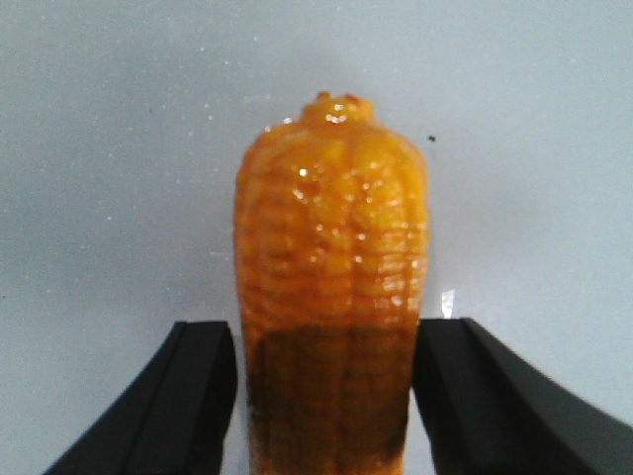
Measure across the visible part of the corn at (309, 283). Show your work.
Physical size ≈ 3.9 cm
Edge pixels: (236, 283), (423, 283)
Size in the image = 423 − 236 = 187 px
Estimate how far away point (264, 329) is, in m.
0.098
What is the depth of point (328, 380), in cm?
9.7
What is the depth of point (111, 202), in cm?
13.1
